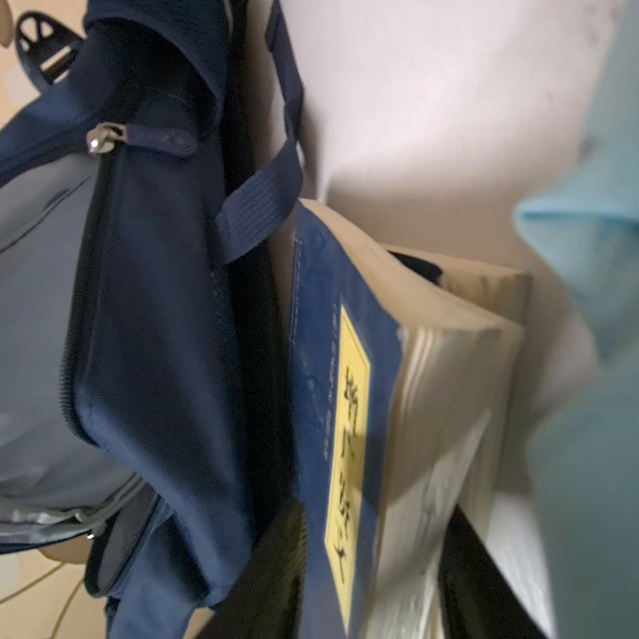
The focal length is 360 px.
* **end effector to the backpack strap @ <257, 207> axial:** 0.11 m
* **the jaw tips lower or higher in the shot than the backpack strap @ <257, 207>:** Lower
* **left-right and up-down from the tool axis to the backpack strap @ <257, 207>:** Left: 0.05 m, up: 0.05 m
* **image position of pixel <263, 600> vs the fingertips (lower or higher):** Lower
